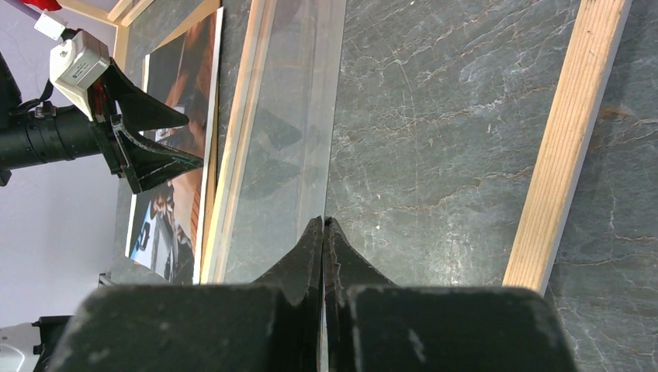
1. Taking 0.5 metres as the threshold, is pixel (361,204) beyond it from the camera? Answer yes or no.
No
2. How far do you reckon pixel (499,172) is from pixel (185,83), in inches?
About 19.0 inches
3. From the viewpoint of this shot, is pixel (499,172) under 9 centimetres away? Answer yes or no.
No
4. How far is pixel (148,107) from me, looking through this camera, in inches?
About 17.2 inches
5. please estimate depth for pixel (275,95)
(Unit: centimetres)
About 36.6 centimetres
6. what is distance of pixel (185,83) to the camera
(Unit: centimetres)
About 52.4 centimetres
